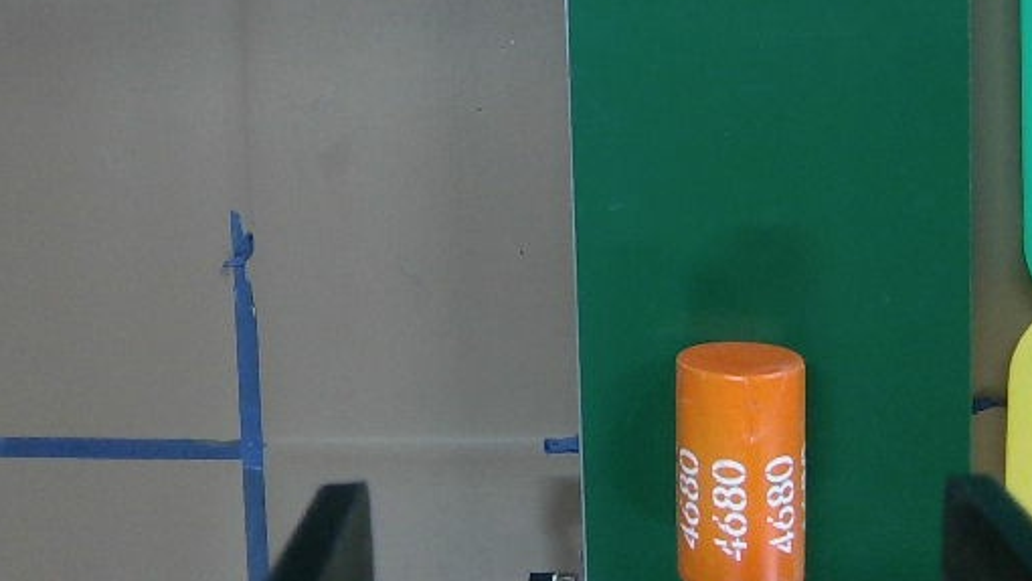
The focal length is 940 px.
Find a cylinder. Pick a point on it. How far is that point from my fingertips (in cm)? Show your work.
Where the fingertips would meet: pixel (654, 507), depth ~ 16.0 cm
Cylinder: pixel (743, 480), depth ~ 31.7 cm
Ahead = object depth - fingertip depth = 31.7 - 16.0 = 15.7 cm
Right of the fingertips ~ 4.1 cm
Down from the fingertips ~ 5.0 cm
Distance = sqrt(ahead**2 + right**2 + down**2) = sqrt(15.7**2 + 4.1**2 + 5.0**2) = 17.0 cm
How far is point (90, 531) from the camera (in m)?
0.448
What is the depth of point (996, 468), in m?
0.427
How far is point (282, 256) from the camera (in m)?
0.434
